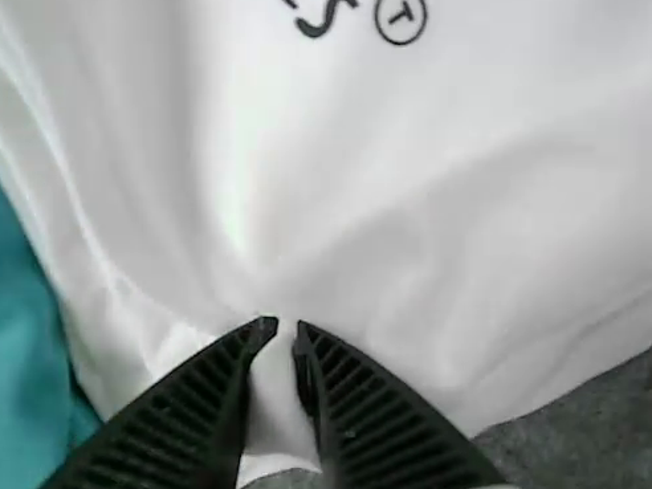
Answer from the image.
Prompt: I'd like the distance from the camera to the surface at [135, 423]. [cm] Format: JSON
Response: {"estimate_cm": 10.8}

Prompt: Estimate the distance between the camera and the surface at [634, 468]. [cm] Format: JSON
Response: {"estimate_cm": 15.2}

Prompt: Find the distance between the surface at [565, 477] and the camera. [cm] Format: JSON
Response: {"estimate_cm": 15.3}

Prompt: Given the surface at [632, 349] and the surface at [217, 437], return the one closer to the camera. Format: JSON
Response: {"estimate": "surface at [217, 437]"}

Prompt: What is the depth value of the surface at [247, 305] (cm)? Format: JSON
Response: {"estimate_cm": 14.7}

Prompt: In this picture, how far from the camera is the surface at [305, 375] (cm)? Format: JSON
Response: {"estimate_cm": 13.3}

